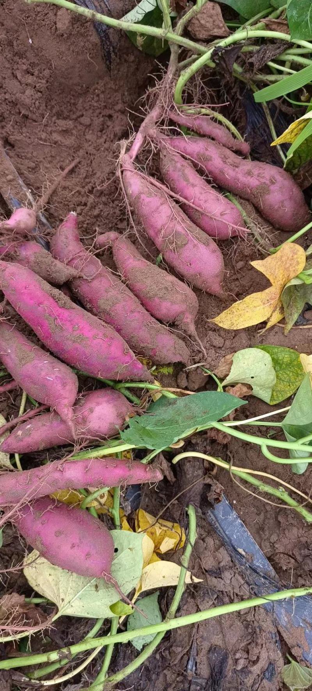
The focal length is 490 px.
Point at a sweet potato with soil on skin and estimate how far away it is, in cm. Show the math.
Position in the image: (114, 299)
Opposite edges: (55, 234), (171, 361)
Size in pixels = √((171 - 55)² + (361 - 234)²) = 172 px
Actual size ≈ 17.8 cm
Depth = focal length · actual size / size in pixels = 490 · 17.8 / 172 = 50.7 cm
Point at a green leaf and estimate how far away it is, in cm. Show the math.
Position in the image: (178, 419)
Opposite edges: (121, 438), (239, 398)
Size in pixels = √((239 - 121)² + (438 - 398)²) = 125 px
Actual size ≈ 11.0 cm
Depth = focal length · actual size / size in pixels = 490 · 11.0 / 125 = 43.1 cm
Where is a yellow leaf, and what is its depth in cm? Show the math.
Position in the image: (268, 296)
Opposite edges: (234, 328), (302, 247)
Size in pixels = √((302 - 234)² + (328 - 247)²) = 106 px
Actual size ≈ 10.7 cm
Depth = focal length · actual size / size in pixels = 490 · 10.7 / 106 = 49.5 cm
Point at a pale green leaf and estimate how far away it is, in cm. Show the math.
Position in the image: (87, 588)
Opposite edges: (38, 592), (141, 564)
Size in pixels = √((141 - 38)² + (592 - 564)²) = 107 px
Actual size ≈ 10.1 cm
Depth = focal length · actual size / size in pixels = 490 · 10.1 / 107 = 46.3 cm
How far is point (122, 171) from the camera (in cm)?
56.0
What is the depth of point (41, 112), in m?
0.566
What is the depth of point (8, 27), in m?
0.536
